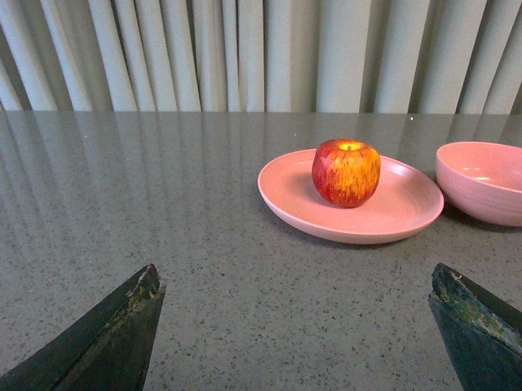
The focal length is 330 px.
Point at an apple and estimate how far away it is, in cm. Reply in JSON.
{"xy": [346, 171], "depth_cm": 31.8}
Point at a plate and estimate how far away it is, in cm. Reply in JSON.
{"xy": [302, 204], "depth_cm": 35.8}
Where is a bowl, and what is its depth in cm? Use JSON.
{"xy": [481, 191], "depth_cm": 29.7}
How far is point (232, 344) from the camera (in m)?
0.209
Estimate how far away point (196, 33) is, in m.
0.638
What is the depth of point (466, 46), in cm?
63.7
